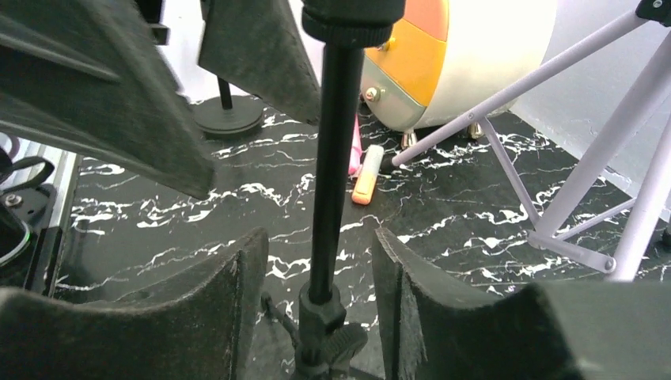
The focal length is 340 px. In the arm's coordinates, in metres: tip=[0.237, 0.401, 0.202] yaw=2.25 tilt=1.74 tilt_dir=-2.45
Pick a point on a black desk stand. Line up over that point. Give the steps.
Black desk stand: pixel (348, 24)
Spot straight below the gripper: below the image
Error right in the image: about 0.005 m
Error up in the image: about -0.022 m (measured parallel to the ground, though from here the point appears above the landing spot)
Image right, in the arm's axes = (cos(yaw), sin(yaw)) = (cos(2.25), sin(2.25)) = (-0.628, 0.778)
Image up, in the arm's axes = (-sin(yaw), cos(yaw)) = (-0.778, -0.628)
Move = error right * image right + error up * image up = 0.005 * (-0.628, 0.778) + (-0.022) * (-0.778, -0.628) = (0.014, 0.018) m
Goal = tip + move = (0.237, 0.401) + (0.014, 0.018) = (0.251, 0.419) m
Length of the move = sqrt(0.014^2 + 0.018^2) = 0.023 m
Lined up already (within 0.02 m)? 0.023 >= 0.02, so no
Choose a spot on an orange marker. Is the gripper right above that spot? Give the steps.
Orange marker: pixel (364, 188)
Spot straight below the gripper: below the image
Error right in the image: about 0.057 m
Error up in the image: about 0.229 m
Image right, in the arm's axes = (cos(yaw), sin(yaw)) = (cos(2.25), sin(2.25)) = (-0.628, 0.778)
Image up, in the arm's axes = (-sin(yaw), cos(yaw)) = (-0.778, -0.628)
Move = error right * image right + error up * image up = 0.057 * (-0.628, 0.778) + 0.229 * (-0.778, -0.628) = (-0.214, -0.099) m
Goal = tip + move = (0.237, 0.401) + (-0.214, -0.099) = (0.023, 0.302) m
Length of the move = sqrt((-0.214)^2 + (-0.099)^2) = 0.236 m
Lined up (within 0.02 m)? 0.236 >= 0.02, so no
